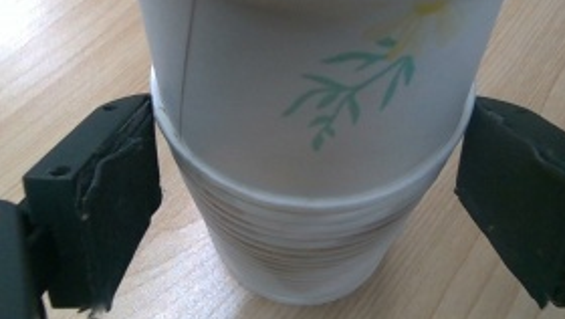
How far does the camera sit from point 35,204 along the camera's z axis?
71 mm

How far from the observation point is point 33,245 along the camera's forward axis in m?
0.068

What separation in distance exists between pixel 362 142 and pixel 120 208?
0.161 ft

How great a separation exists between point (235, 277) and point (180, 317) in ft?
0.080

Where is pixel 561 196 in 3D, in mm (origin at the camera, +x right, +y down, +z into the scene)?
(46, 6, 73)

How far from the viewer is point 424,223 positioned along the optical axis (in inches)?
7.15

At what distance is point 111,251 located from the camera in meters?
0.082

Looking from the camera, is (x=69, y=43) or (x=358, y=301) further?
(x=69, y=43)

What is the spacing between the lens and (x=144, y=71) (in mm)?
222

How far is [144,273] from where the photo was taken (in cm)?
17.4

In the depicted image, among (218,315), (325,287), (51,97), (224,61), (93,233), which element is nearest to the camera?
(224,61)

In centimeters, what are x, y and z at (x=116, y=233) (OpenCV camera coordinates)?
(-3.1, 1.4, 8.3)

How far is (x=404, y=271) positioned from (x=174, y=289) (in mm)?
89

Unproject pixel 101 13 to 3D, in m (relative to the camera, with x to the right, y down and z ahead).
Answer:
(-0.103, -0.083, 0.243)

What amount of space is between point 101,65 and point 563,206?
0.703ft

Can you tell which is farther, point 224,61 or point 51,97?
point 51,97

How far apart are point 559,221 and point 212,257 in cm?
13.0

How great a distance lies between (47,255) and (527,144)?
0.279 ft

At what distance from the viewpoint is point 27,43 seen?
0.233m

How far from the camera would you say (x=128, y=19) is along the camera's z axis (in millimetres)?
240

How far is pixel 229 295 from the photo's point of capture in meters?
0.170

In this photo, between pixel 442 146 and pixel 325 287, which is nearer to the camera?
pixel 442 146

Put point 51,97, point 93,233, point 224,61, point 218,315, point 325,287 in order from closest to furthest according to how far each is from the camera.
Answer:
1. point 224,61
2. point 93,233
3. point 325,287
4. point 218,315
5. point 51,97
